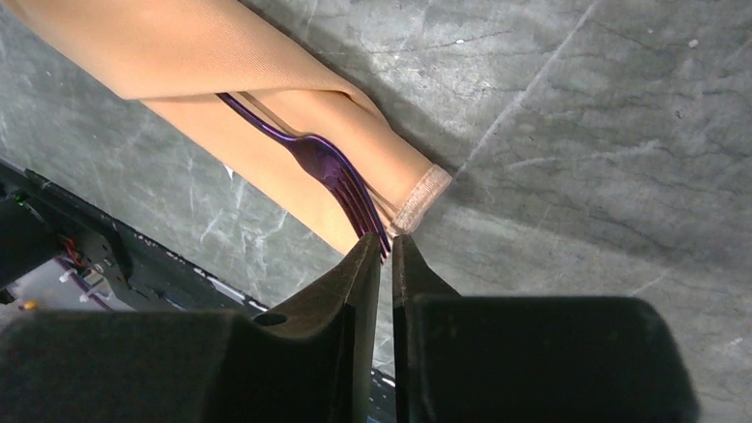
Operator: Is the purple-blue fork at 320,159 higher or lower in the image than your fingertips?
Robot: The purple-blue fork at 320,159 is higher in the image.
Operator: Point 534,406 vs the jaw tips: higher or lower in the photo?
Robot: In the photo, point 534,406 appears lower than the jaw tips.
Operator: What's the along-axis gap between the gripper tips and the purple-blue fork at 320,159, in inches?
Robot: 1.2 inches forward.
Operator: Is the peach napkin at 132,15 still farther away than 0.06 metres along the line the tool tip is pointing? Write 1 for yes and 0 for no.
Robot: 1
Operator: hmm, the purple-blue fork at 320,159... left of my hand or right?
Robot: Left!
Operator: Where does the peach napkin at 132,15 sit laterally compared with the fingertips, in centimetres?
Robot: I'd say 10.2 centimetres to the left.
